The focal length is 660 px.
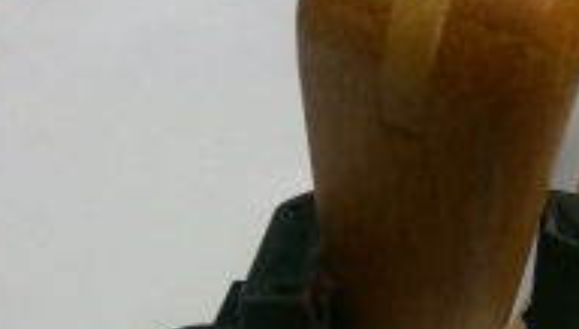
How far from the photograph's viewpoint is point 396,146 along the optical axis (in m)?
0.06

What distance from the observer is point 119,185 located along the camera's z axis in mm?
297

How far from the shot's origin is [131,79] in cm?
35.7

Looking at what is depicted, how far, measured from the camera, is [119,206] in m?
0.29

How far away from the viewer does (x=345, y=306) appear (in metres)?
0.08

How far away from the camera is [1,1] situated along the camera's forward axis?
1.361 ft

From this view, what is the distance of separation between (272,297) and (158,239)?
0.676 feet

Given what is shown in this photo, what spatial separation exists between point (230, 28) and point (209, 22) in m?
0.01

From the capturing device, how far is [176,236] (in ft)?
0.90

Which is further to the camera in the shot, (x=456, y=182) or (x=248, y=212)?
(x=248, y=212)

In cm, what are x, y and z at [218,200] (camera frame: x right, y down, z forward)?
(-3.0, 1.6, 29.2)

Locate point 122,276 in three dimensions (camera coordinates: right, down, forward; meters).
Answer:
(-0.063, 0.043, 0.259)

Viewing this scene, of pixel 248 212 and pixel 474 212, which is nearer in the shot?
pixel 474 212

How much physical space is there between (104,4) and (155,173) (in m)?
0.16

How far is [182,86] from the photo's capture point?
356mm

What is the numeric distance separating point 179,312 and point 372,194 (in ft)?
0.63

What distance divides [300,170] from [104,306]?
0.11 metres

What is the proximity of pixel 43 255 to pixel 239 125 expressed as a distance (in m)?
0.11

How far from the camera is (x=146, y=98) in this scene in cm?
34.5

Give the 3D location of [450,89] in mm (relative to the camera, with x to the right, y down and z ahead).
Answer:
(13, -6, 53)

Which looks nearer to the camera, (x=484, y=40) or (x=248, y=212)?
(x=484, y=40)
